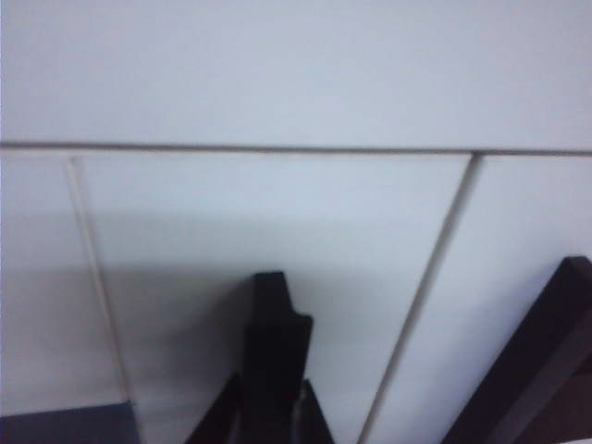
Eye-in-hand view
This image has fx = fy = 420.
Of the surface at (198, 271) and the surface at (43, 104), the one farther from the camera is the surface at (198, 271).
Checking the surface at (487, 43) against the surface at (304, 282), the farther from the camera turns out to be the surface at (304, 282).
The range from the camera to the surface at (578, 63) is 2.9 inches.
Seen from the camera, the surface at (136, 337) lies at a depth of 3.6 inches.
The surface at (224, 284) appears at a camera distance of 3.4 inches.
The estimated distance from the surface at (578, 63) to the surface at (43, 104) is 3.4 inches.
